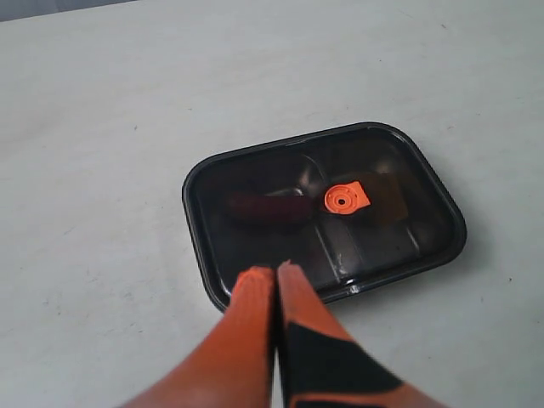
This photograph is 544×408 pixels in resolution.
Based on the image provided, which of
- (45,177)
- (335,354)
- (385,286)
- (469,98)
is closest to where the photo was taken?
(335,354)

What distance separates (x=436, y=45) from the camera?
58.5 cm

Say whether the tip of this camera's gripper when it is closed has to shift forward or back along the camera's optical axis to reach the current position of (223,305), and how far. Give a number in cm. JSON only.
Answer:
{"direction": "forward", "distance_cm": 17.9}

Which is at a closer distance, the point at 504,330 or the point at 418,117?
the point at 504,330

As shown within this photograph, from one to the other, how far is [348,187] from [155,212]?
0.618ft

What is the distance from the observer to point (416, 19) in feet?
2.014

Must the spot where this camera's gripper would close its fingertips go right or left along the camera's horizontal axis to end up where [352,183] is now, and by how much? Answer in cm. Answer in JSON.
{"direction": "right", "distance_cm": 7.0}

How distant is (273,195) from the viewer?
401 millimetres

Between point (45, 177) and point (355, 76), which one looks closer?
point (45, 177)

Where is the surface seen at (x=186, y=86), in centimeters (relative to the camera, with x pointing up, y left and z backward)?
(11.9, 10.1, -50.6)

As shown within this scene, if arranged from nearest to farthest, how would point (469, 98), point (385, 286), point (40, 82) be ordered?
point (385, 286)
point (40, 82)
point (469, 98)

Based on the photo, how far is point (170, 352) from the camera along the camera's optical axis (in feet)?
1.123

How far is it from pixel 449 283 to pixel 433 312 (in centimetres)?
3.4

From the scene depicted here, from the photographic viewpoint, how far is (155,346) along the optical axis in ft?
1.128

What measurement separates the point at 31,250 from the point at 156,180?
0.127 metres

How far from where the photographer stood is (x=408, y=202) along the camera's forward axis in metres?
0.393

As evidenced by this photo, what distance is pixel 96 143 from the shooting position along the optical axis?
450 mm

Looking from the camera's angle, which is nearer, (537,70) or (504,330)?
(504,330)

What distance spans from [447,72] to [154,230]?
1.388ft

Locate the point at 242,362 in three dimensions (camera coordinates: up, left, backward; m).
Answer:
(-0.030, 0.005, -0.070)

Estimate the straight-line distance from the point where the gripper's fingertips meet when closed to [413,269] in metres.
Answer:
0.238

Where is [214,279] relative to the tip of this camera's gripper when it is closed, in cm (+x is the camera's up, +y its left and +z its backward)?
(-3.8, 4.3, -19.1)

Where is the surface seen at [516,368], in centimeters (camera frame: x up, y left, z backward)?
(-15.4, -20.6, -35.4)

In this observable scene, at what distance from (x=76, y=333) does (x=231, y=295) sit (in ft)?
0.463

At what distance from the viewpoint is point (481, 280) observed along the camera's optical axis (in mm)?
396

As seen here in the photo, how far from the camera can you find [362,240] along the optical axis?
356 mm

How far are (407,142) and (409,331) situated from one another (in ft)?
0.557
